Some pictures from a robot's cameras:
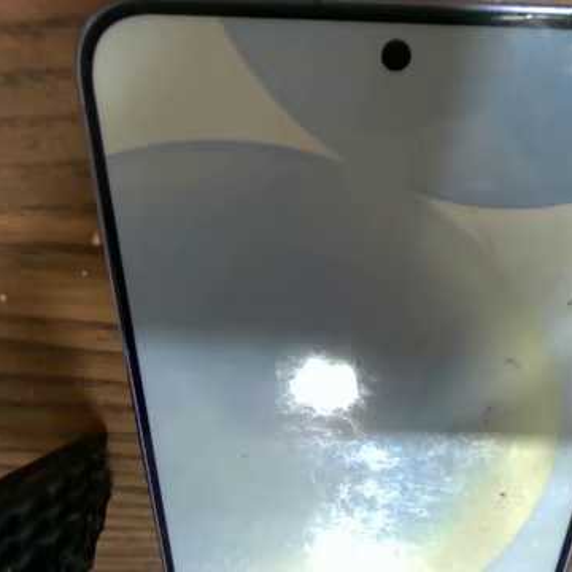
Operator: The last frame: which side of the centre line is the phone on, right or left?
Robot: right
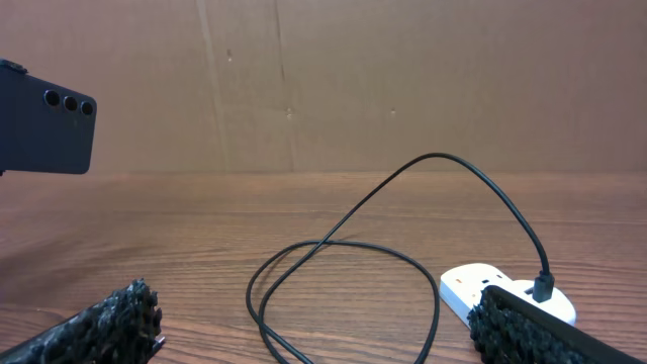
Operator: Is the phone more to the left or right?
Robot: left
